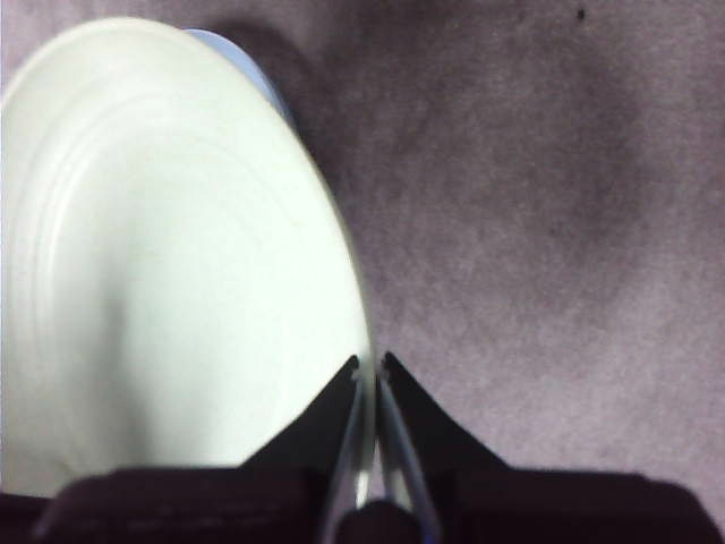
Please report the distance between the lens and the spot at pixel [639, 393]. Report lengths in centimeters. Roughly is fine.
I'd say 20 centimeters.
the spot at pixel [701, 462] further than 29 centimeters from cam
No
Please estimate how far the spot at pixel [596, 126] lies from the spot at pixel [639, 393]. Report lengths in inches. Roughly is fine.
Close to 4 inches.
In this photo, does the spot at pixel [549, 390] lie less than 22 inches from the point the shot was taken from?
Yes
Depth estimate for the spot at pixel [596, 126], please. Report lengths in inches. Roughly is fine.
I'd say 8 inches.
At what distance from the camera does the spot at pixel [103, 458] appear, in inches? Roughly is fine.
8 inches.
